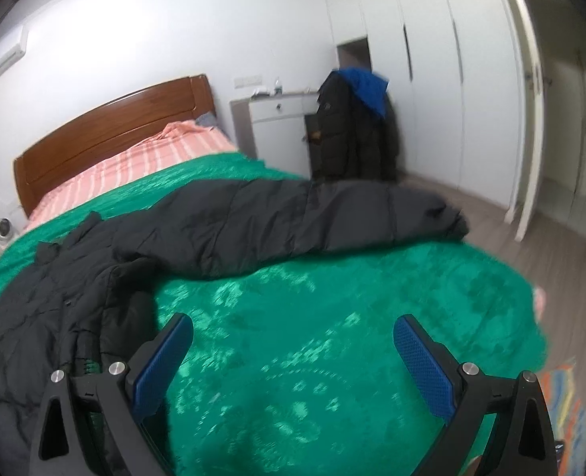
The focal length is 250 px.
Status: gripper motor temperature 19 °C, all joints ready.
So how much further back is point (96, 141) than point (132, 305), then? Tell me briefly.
Roughly 107.6 cm.

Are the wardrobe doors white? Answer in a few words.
Yes, they are white.

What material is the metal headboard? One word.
Wood

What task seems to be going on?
The gripper seems to be handling or folding dark clothing laid out on the bed.

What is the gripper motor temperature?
The gripper motor temperature is 19 °C.

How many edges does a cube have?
A cube has 12 edges.

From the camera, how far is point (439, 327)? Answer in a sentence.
It's about 13.9 cm away.

